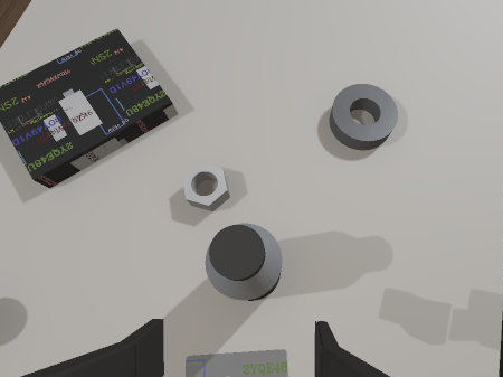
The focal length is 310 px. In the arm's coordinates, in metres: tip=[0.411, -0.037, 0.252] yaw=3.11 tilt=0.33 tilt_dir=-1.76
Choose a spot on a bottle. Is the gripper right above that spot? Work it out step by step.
Bottle: pixel (243, 261)
Going straight down, the gripper lands at: (259, 322)
Offset right in the image ≈ -0.003 m
Offset up in the image ≈ 0.039 m
Image right, in the arm's axes = (cos(yaw), sin(yaw)) = (cos(3.11), sin(3.11)) = (-1.000, 0.032)
Image up, in the arm's axes = (-sin(yaw), cos(yaw)) = (-0.032, -1.000)
Move = offset right × image right + offset up × image up = -0.003 × (-1.000, 0.032) + 0.039 × (-0.032, -1.000) = (0.002, -0.039) m
Goal = tip + move = (0.411, -0.037) + (0.002, -0.039) = (0.413, -0.076) m
Distance to move = √(0.002² + (-0.039)²) = 0.039 m
Lined up (within 0.02 m)? 0.039 ≥ 0.02, so no
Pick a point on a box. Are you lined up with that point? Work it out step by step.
Box: pixel (82, 107)
Going straight down, the gripper lands at: (259, 322)
Offset right in the image ≈ -0.178 m
Offset up in the image ≈ 0.198 m
Image right, in the arm's axes = (cos(yaw), sin(yaw)) = (cos(3.11), sin(3.11)) = (-1.000, 0.032)
Image up, in the arm's axes = (-sin(yaw), cos(yaw)) = (-0.032, -1.000)
Move = offset right × image right + offset up × image up = -0.178 × (-1.000, 0.032) + 0.198 × (-0.032, -1.000) = (0.172, -0.204) m
Goal = tip + move = (0.411, -0.037) + (0.172, -0.204) = (0.583, -0.241) m
Distance to move = √(0.172² + (-0.204)²) = 0.267 m
Lined up (within 0.02 m)? 0.267 ≥ 0.02, so no
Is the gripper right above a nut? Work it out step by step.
Nut: pixel (200, 177)
Going straight down, the gripper lands at: (259, 322)
Offset right in the image ≈ -0.060 m
Offset up in the image ≈ 0.133 m
Image right, in the arm's axes = (cos(yaw), sin(yaw)) = (cos(3.11), sin(3.11)) = (-1.000, 0.032)
Image up, in the arm's axes = (-sin(yaw), cos(yaw)) = (-0.032, -1.000)
Move = offset right × image right + offset up × image up = -0.060 × (-1.000, 0.032) + 0.133 × (-0.032, -1.000) = (0.056, -0.135) m
Goal = tip + move = (0.411, -0.037) + (0.056, -0.135) = (0.467, -0.172) m
Distance to move = √(0.056² + (-0.135)²) = 0.146 m
Lined up (within 0.02 m)? 0.146 ≥ 0.02, so no
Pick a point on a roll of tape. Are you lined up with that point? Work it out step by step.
Roll of tape: pixel (367, 103)
Going straight down, the gripper lands at: (259, 322)
Offset right in the image ≈ 0.107 m
Offset up in the image ≈ 0.220 m
Image right, in the arm's axes = (cos(yaw), sin(yaw)) = (cos(3.11), sin(3.11)) = (-1.000, 0.032)
Image up, in the arm's axes = (-sin(yaw), cos(yaw)) = (-0.032, -1.000)
Move = offset right × image right + offset up × image up = 0.107 × (-1.000, 0.032) + 0.220 × (-0.032, -1.000) = (-0.114, -0.217) m
Goal = tip + move = (0.411, -0.037) + (-0.114, -0.217) = (0.297, -0.254) m
Distance to move = √((-0.114)² + (-0.217)²) = 0.245 m
Lined up (within 0.02 m)? 0.245 ≥ 0.02, so no
